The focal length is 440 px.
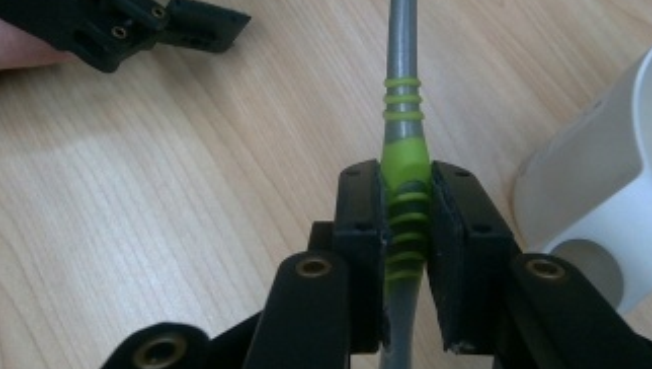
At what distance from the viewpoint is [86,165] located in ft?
0.712

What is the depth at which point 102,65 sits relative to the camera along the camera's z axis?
17.9 centimetres

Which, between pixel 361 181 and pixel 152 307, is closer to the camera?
pixel 361 181

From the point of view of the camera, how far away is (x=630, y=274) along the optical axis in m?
0.099

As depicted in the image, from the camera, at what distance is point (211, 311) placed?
19.7cm

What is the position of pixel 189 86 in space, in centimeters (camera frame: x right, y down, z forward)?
(-6.8, -4.9, 22.6)

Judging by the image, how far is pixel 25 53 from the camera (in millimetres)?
191

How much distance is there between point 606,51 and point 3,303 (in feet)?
1.032

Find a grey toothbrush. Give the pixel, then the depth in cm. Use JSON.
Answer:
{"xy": [403, 59], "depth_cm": 10.0}

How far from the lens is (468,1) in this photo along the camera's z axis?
233mm

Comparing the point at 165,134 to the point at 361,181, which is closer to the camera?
the point at 361,181

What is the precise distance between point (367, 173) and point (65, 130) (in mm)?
184

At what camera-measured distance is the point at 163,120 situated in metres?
0.222

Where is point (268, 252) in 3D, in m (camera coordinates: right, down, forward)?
(-0.026, 0.031, 0.202)

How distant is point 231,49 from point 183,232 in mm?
96

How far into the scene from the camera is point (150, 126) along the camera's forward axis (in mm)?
221

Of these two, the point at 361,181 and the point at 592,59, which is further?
the point at 592,59

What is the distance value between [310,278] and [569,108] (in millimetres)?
200
